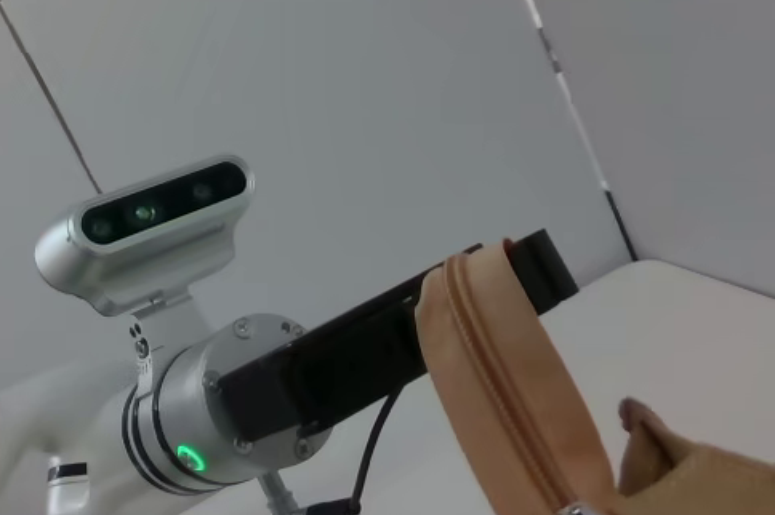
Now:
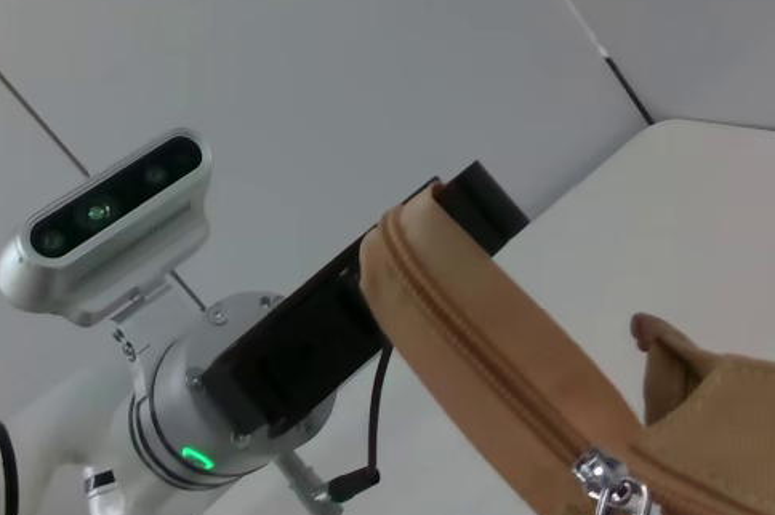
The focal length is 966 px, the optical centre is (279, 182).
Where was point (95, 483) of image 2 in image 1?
[60, 473]
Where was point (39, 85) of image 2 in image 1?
[75, 93]
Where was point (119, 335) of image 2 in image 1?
[136, 330]
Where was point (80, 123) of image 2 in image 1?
[104, 137]
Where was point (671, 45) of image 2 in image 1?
[669, 191]
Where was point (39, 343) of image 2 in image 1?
[12, 337]
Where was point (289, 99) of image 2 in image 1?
[303, 160]
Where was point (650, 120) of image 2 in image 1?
[635, 257]
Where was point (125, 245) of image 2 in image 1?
[161, 249]
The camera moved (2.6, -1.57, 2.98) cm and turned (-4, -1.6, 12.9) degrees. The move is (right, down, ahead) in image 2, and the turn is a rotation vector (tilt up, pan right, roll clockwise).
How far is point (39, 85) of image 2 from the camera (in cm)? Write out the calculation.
Same point in image 1: (75, 93)
Lens distortion: small
With the camera's turn undone = (75, 93) rotated by (4, 1.6, -12.9) degrees = (79, 71)
Shift in x = 79 - 39 = 40 px
Pixels from centre = 79 - 279 = -200 px
Depth = (focal length * move right - pixels from centre * move ahead) / shift = (966 * 2.6 - (-200) * 2.98) / 40 = (2511.6 - (-596)) / 40 = 3107.6 / 40 = 77.7 cm
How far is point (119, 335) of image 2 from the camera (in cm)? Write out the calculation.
Same point in image 1: (136, 330)
Lens distortion: small
With the camera's turn undone = (136, 330) rotated by (4, 1.6, -12.9) degrees = (193, 287)
Shift in x = 193 - 119 = 74 px
Pixels from centre = 193 - 279 = -86 px
Depth = (focal length * move right - pixels from centre * move ahead) / shift = (966 * 2.6 - (-86) * 2.98) / 74 = (2511.6 - (-256.28)) / 74 = 2767.88 / 74 = 37.4 cm
